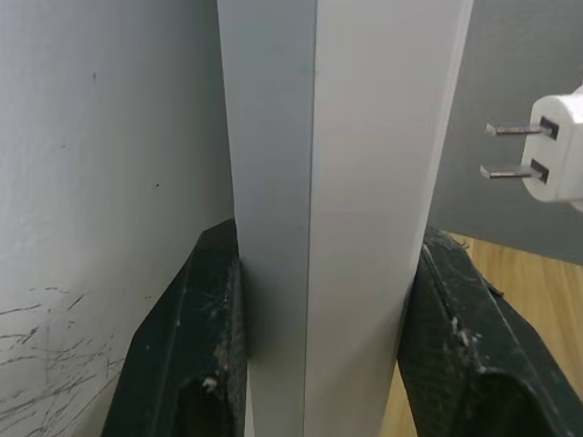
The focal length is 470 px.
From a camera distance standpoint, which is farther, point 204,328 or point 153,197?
point 153,197

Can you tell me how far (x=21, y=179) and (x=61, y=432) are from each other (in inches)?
2.16

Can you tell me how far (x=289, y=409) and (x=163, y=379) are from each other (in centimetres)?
3.6

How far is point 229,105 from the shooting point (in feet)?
0.205

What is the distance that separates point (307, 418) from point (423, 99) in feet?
0.198

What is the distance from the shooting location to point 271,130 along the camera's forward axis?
60 mm

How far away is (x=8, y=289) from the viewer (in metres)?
0.076

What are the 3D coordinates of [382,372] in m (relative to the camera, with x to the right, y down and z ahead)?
(0.016, 0.027, 0.084)

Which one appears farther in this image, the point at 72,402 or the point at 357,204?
the point at 72,402

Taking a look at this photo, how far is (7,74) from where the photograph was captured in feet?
0.217

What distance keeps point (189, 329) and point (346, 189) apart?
1.14 inches

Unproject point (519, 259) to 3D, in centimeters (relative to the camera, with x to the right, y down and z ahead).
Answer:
(25.8, 4.6, 53.4)

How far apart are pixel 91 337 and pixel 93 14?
0.207ft

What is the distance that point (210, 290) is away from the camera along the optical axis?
0.071 meters

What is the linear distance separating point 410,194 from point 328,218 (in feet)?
0.040

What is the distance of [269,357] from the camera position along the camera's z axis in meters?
0.083

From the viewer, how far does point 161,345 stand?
6.3cm

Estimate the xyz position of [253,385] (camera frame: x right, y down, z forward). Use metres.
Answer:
(-0.007, 0.031, 0.089)

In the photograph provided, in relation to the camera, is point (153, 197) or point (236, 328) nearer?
point (236, 328)

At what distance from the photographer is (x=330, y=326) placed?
0.243 feet

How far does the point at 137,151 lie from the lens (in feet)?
0.302
